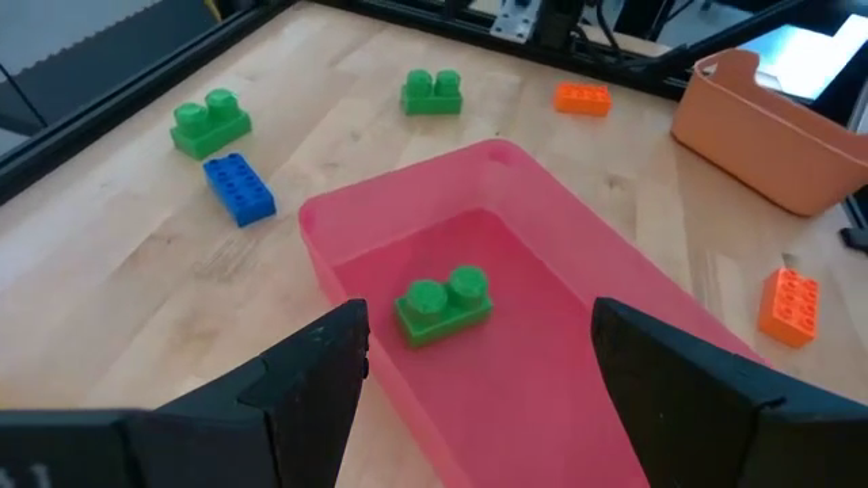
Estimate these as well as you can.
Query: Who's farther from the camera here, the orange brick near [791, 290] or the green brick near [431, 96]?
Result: the green brick
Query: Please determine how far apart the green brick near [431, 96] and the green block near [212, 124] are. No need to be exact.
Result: 22 cm
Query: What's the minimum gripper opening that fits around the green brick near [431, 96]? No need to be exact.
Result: 4 cm
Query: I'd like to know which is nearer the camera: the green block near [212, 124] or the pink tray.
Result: the pink tray
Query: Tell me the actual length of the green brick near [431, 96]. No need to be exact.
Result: 6 cm
